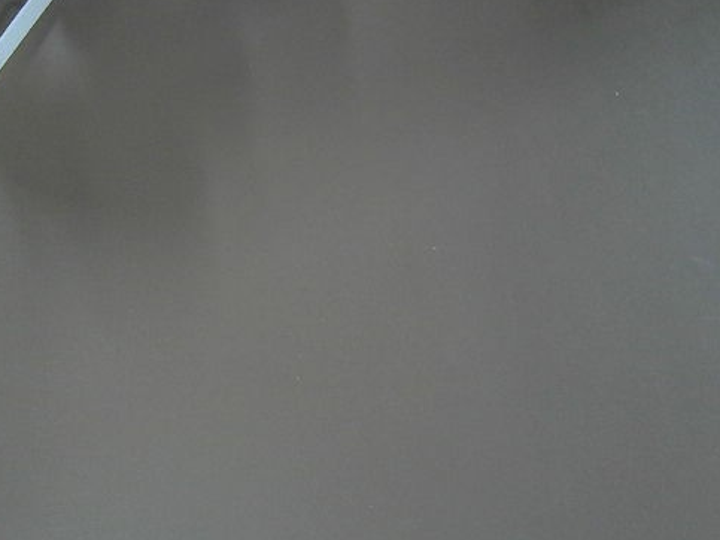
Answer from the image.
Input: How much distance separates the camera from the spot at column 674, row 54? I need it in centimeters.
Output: Approximately 35.6 cm
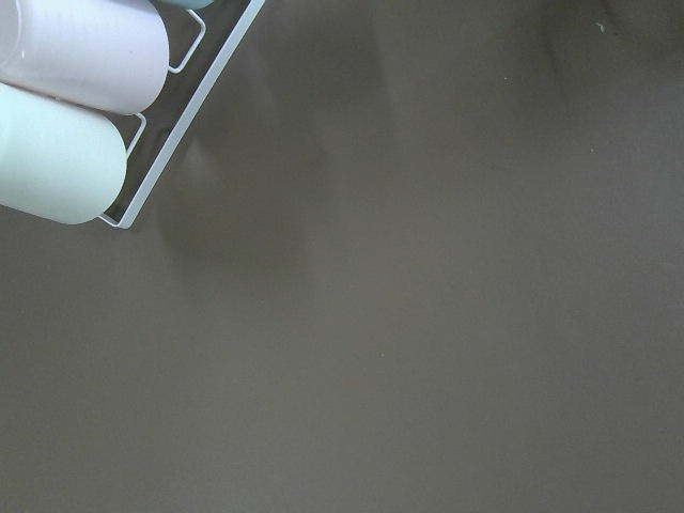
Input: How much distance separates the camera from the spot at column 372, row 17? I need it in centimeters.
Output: Approximately 37.3 cm
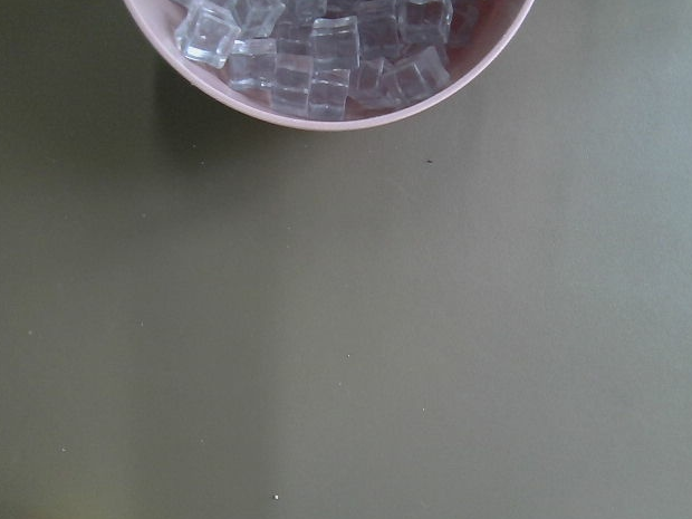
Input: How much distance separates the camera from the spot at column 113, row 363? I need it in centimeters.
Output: Approximately 33.0 cm
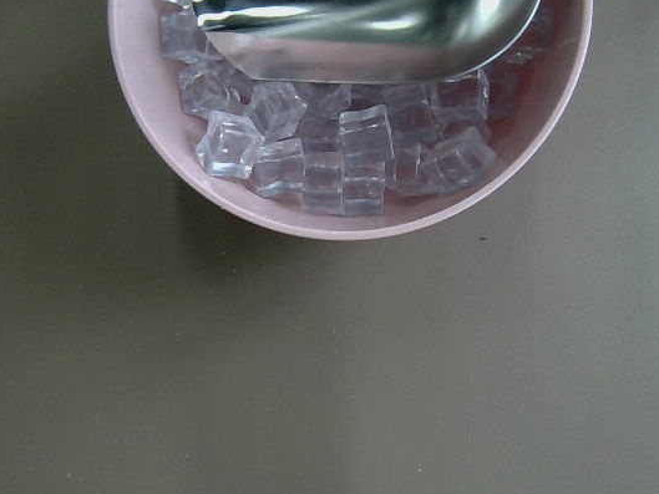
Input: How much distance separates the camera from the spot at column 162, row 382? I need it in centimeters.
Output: Approximately 33.4 cm
